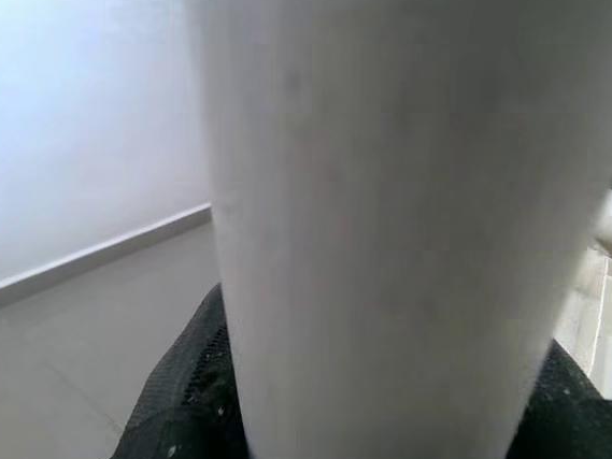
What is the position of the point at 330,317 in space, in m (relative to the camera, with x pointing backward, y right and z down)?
(-0.055, 0.003, 0.011)

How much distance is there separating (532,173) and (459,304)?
1.7 centimetres

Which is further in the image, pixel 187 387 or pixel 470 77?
pixel 187 387

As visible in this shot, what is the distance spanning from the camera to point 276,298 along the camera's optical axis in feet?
0.187

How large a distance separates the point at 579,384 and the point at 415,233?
0.042 metres

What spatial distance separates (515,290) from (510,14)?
0.102ft

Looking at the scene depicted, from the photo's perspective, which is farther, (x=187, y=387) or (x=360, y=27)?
(x=187, y=387)

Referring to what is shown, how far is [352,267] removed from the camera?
2.00 inches

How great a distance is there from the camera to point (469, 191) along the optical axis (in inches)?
1.79

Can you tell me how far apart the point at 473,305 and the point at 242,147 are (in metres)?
0.033

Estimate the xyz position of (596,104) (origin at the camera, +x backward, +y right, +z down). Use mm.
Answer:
(-43, 29, -12)

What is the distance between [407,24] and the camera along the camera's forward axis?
39mm

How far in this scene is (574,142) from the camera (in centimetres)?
4.5

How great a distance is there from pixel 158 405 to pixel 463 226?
47 millimetres

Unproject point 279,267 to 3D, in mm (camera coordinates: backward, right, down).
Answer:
(-54, -3, 5)

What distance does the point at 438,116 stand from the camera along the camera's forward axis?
42 mm

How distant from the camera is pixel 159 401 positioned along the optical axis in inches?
2.41

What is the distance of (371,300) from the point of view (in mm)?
53

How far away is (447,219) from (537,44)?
18mm

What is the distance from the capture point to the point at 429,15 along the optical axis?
0.127 feet
